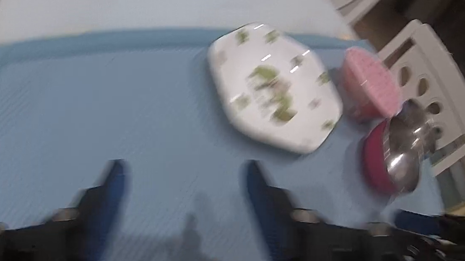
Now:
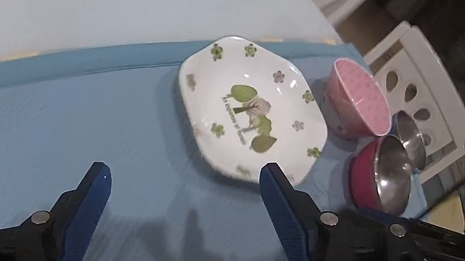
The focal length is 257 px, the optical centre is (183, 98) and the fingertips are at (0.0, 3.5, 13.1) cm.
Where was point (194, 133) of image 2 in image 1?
[222, 103]
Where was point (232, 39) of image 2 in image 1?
[257, 26]
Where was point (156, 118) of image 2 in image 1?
[189, 89]
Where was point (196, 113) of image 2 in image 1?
[224, 86]
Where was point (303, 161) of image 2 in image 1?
[318, 134]
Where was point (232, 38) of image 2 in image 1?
[257, 25]
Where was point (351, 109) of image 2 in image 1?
[363, 92]
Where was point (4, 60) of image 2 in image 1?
[48, 38]
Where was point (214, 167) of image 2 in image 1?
[241, 132]
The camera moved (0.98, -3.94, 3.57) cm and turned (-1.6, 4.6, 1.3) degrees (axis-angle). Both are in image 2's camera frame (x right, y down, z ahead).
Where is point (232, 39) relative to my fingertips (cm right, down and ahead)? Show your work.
In image 1: (257, 26)
Lens distortion: too large to triangulate
Depth ≈ 32.0 cm
Right of the camera ≈ 6.3 cm
Down from the camera ≈ -7.6 cm
From the fingertips = (right, down, depth) − fingertips = (6.3, -7.6, 32.0) − (0.0, 3.5, 13.1) = (6.3, -11.1, 18.9) cm
Would closing now pinch that exact spot? no
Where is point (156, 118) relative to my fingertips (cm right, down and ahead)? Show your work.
In image 1: (189, 89)
Lens distortion: small
Corrected for the turn = (189, 89) rotated by (1.6, -4.6, -1.3) degrees = (168, 82)
Shift in y = 82 − 118 = -36 px
Pixels from centre = 82 − 98 = -16 px
Depth = (focal length × move down − pixels from centre × move ahead) / shift = (257 × (-3.94) − (-16) × 3.57) / (-36) = (-1012.58 − (-57.12)) / (-36) = -955.46 / (-36) = 26.5 cm
Right of the camera = (x − centre x) × depth / focal length = (156 − 183) × 26.5 / 257 = -2.8 cm
Down from the camera = (y − centre y) × depth / focal length = (118 − 98) × 26.5 / 257 = 2.1 cm
From the fingertips = (right, down, depth) − fingertips = (-2.8, 2.1, 26.5) − (0.0, 3.5, 13.1) = (-2.8, -1.4, 13.4) cm
Would closing now pinch that exact spot? no
